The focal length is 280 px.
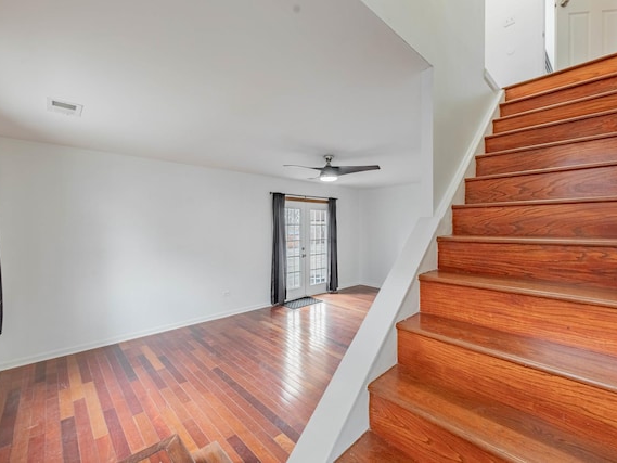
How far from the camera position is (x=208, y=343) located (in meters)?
3.53

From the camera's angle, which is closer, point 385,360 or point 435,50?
point 385,360

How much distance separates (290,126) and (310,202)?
3278 mm

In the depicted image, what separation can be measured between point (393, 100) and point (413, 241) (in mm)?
1139

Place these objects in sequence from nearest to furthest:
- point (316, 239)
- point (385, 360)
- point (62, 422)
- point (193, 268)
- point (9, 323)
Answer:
point (385, 360), point (62, 422), point (9, 323), point (193, 268), point (316, 239)

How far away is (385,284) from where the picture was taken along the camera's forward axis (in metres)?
1.34

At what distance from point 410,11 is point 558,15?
334 cm

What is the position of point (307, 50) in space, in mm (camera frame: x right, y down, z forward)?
(-3, -951, 1459)

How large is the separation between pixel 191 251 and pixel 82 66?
9.47ft

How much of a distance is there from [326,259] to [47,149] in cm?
471

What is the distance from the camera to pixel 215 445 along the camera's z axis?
1.64 metres

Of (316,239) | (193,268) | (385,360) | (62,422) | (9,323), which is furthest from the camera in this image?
(316,239)

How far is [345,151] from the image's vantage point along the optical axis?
336 centimetres

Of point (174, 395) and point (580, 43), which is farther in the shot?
point (580, 43)

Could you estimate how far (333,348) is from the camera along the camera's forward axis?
330cm

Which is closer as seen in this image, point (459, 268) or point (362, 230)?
point (459, 268)

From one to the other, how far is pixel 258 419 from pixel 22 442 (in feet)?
5.26

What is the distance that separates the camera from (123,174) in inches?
142

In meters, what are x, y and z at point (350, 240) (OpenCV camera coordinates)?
(1.03, 0.21, 6.67)

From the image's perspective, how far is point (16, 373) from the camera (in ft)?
9.34

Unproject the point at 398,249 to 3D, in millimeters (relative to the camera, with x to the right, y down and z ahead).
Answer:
(2061, 419, 6266)

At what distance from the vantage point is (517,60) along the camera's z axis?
326cm

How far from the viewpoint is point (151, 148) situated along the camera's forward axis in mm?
3279
